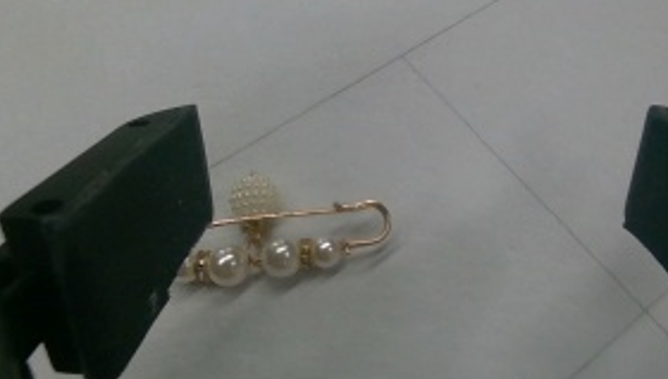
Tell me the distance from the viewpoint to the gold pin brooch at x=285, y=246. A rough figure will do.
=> ~12 cm
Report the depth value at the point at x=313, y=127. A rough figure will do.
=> ~14 cm
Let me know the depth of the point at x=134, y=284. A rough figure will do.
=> ~8 cm
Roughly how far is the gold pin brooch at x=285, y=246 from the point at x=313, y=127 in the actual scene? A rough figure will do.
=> ~4 cm
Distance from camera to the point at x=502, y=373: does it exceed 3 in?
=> yes
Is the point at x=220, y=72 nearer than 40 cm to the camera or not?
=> yes
